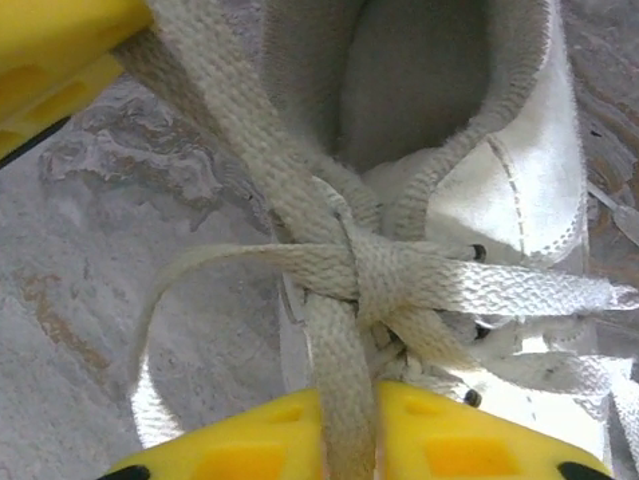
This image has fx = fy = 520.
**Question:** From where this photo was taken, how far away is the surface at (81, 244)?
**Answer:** I'd estimate 9.7 in.

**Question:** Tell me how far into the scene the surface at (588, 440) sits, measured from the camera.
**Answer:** That's 4.1 in.

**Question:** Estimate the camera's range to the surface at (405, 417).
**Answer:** 3.1 in or so.

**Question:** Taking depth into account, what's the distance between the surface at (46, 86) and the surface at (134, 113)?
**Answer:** approx 7.8 in

